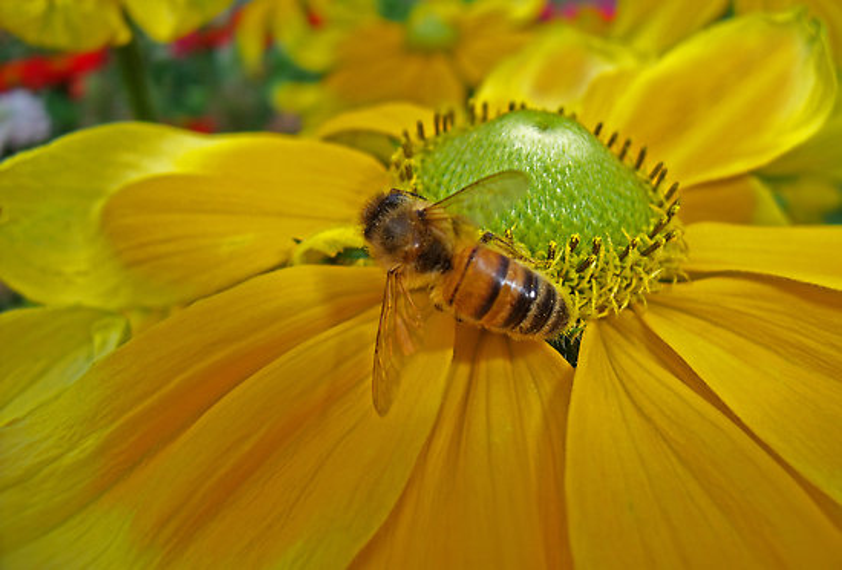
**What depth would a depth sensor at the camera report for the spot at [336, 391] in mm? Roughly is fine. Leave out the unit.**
69

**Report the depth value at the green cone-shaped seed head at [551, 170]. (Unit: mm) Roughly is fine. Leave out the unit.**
76

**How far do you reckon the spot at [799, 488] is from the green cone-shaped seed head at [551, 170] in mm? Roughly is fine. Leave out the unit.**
23

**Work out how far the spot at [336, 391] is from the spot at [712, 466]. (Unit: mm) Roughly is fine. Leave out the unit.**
20

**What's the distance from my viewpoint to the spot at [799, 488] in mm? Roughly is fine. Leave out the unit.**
65

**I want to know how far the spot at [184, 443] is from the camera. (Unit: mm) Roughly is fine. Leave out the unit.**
67

